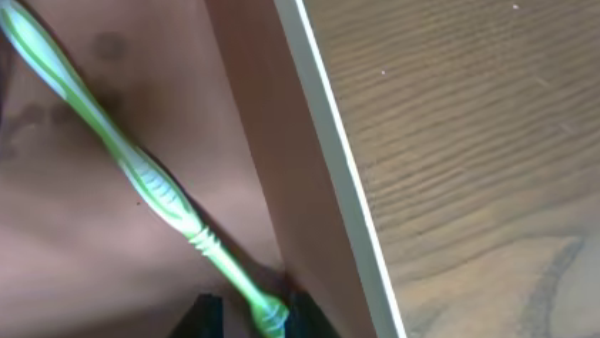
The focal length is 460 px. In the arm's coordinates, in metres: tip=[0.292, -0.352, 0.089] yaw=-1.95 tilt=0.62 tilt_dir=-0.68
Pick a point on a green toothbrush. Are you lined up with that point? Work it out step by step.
Green toothbrush: at (156, 186)
Where the gripper would land if lowered vertically: (191, 264)
Error right in the image: about -0.016 m
Error up in the image: about 0.031 m
Image right, in the arm's axes = (cos(yaw), sin(yaw)) = (cos(-1.95), sin(-1.95)) = (-0.370, -0.929)
Image up, in the arm's axes = (-sin(yaw), cos(yaw)) = (0.929, -0.370)
Move = error right * image right + error up * image up = -0.016 * (-0.370, -0.929) + 0.031 * (0.929, -0.370) = (0.035, 0.003) m
New position = tip + move = (0.292, -0.352) + (0.035, 0.003) = (0.327, -0.349) m
Length of the move = sqrt(0.035^2 + 0.003^2) = 0.035 m
Lined up (within 0.02 m)? 0.035 >= 0.02, so no
